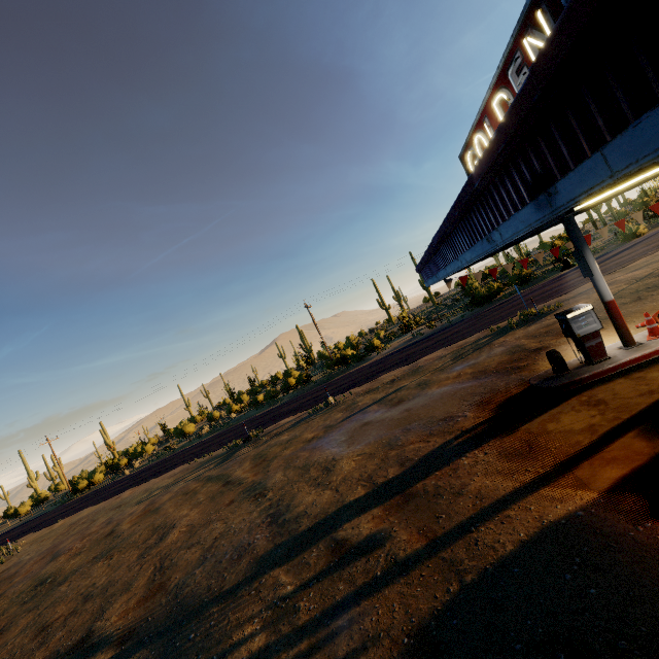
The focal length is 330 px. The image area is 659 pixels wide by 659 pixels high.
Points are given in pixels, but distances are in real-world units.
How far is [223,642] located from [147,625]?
306 centimetres

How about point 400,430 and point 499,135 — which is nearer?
point 499,135

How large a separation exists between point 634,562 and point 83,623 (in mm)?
12539

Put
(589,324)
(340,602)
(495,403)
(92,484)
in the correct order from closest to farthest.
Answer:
(340,602), (589,324), (495,403), (92,484)

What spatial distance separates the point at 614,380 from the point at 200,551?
12.0m

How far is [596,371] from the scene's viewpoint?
27.6ft

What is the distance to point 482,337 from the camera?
59.7 feet

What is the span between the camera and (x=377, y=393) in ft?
56.9

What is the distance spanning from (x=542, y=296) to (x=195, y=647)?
23144 mm

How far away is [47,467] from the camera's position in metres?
67.8

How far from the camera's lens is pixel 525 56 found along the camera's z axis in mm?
5039

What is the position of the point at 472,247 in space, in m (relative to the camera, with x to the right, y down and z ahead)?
(2.07, -1.19, 4.78)

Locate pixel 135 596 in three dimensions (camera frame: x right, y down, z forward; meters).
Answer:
(-5.26, 7.25, 8.94)

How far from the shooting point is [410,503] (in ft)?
23.0

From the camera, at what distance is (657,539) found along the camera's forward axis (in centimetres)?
398

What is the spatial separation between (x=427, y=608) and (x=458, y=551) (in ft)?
3.31

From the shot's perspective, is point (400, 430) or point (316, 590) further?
point (400, 430)

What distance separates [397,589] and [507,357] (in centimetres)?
1052

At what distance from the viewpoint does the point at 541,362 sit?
11117 mm

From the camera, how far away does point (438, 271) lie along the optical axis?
841cm

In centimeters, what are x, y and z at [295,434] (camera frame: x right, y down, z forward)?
(-184, 558, 1758)

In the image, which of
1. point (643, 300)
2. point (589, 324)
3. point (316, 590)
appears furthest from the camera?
point (643, 300)
